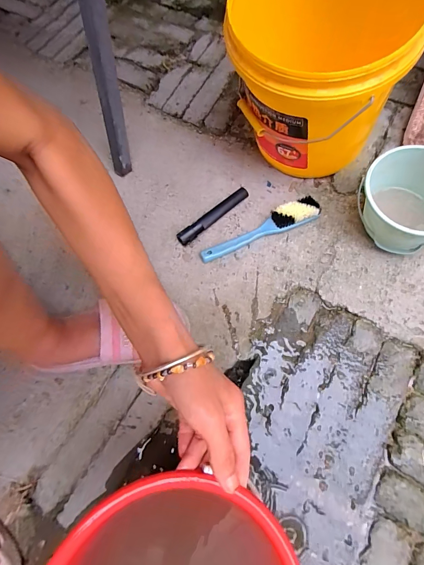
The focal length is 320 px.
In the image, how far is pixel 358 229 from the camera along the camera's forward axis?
541 millimetres

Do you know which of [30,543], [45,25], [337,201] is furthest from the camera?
[45,25]

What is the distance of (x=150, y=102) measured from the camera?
708mm

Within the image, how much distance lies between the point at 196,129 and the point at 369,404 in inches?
24.17

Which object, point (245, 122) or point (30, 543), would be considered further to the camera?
point (245, 122)

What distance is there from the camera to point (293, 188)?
1.947 ft

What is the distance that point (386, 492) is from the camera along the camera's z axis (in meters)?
0.421

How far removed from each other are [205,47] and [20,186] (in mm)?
526

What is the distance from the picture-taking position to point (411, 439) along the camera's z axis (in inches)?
17.10

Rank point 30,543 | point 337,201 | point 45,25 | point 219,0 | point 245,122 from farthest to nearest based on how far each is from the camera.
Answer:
point 45,25, point 219,0, point 245,122, point 337,201, point 30,543

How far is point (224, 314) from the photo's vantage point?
1.710ft

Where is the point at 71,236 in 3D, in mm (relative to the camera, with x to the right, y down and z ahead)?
(-114, -41, 275)

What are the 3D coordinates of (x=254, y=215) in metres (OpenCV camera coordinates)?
(0.084, -0.129, 0.581)

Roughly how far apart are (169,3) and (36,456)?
104.7 centimetres

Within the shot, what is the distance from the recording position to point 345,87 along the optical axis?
35.1cm

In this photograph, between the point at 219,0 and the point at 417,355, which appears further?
the point at 219,0

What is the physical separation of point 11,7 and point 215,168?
0.876m

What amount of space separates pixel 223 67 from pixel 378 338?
65.9 centimetres

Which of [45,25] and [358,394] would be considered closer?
[358,394]

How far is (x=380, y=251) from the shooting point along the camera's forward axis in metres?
0.519

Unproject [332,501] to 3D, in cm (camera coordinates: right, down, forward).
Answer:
(16.0, 28.0, 42.6)

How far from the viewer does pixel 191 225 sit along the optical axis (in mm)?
568

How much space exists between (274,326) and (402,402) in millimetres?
212
